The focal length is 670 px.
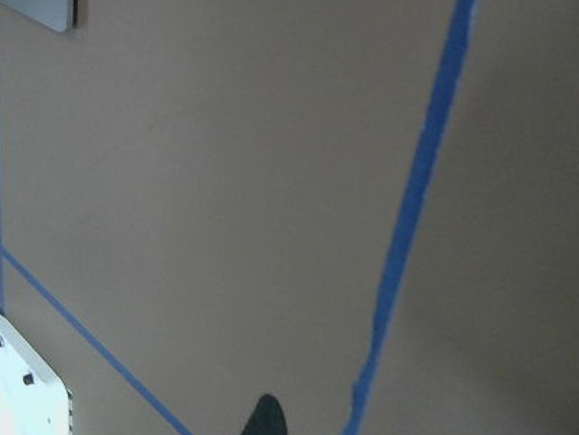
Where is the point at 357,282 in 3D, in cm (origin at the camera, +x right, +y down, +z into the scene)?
(3.3, 3.2, 33.5)

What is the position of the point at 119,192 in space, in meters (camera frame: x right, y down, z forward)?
(-0.119, -0.017, 0.458)

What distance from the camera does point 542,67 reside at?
0.814 feet

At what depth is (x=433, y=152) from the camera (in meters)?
0.286

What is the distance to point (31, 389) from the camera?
62.3cm

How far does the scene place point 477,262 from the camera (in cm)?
28.9

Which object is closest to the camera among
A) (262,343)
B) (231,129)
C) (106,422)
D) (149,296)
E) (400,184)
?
(400,184)

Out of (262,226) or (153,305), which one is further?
(153,305)

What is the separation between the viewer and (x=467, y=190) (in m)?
0.282

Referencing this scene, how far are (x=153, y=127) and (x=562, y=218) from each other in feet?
0.809

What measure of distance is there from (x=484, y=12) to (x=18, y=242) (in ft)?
1.567

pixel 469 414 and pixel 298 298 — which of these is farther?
pixel 298 298

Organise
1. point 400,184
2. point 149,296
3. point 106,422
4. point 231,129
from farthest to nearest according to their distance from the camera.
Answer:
point 106,422 → point 149,296 → point 231,129 → point 400,184

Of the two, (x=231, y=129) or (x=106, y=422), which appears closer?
(x=231, y=129)

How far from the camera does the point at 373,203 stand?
31.5 centimetres

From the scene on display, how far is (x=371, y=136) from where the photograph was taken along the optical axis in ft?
0.999

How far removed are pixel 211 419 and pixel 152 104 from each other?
0.704ft

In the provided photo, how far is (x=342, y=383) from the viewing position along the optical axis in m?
0.361

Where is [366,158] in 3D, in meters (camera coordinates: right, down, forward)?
(0.035, -0.027, 0.310)

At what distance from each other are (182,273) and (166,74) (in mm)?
129

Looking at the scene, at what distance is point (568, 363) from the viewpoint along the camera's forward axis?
0.277 meters

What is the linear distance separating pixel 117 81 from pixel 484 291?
263 mm

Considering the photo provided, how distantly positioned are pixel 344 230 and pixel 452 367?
7.9 centimetres
